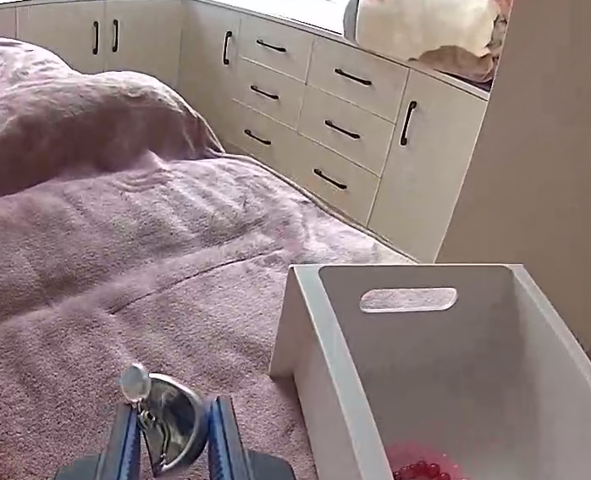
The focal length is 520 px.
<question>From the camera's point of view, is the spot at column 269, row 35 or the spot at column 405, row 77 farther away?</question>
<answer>spot at column 269, row 35</answer>
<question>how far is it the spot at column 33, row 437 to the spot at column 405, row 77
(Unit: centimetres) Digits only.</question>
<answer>131.0</answer>
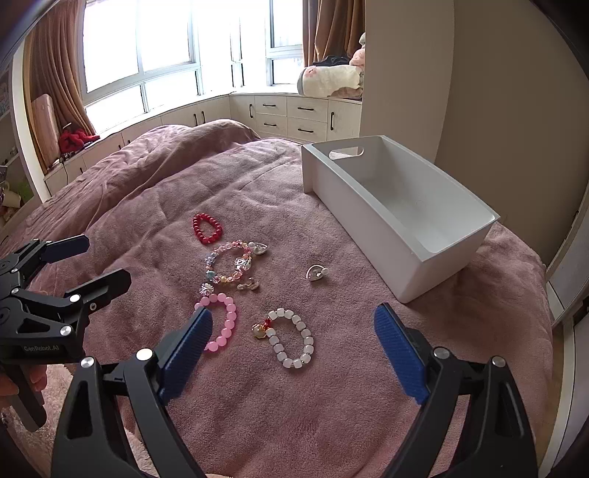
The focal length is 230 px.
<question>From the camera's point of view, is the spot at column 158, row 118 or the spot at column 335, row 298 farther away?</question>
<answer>spot at column 158, row 118</answer>
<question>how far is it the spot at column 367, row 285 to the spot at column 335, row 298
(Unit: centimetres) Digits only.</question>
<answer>4.6</answer>
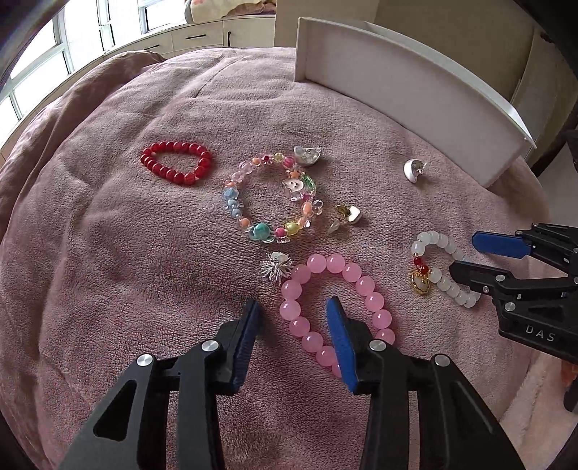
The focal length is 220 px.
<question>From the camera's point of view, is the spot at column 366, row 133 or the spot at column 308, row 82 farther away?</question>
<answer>spot at column 308, row 82</answer>
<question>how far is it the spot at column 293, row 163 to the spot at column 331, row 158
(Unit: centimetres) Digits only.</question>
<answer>3.6</answer>
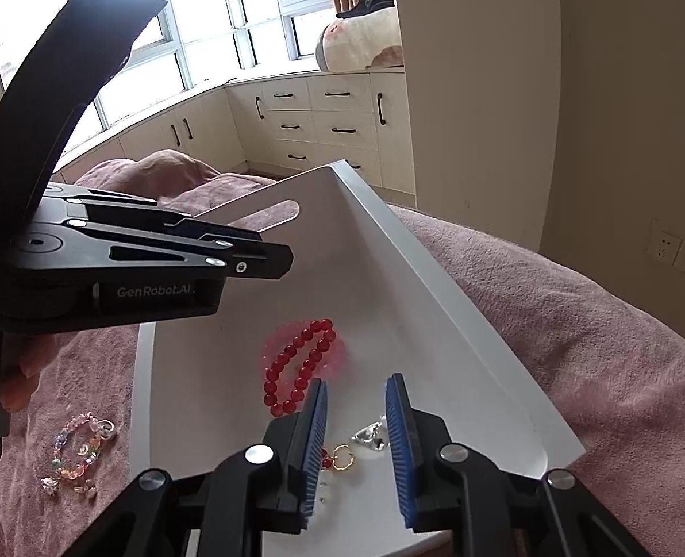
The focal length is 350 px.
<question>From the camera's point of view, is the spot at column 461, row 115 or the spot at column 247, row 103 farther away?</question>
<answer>spot at column 247, row 103</answer>
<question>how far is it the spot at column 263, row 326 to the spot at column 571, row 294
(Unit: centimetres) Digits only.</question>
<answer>27.7</answer>
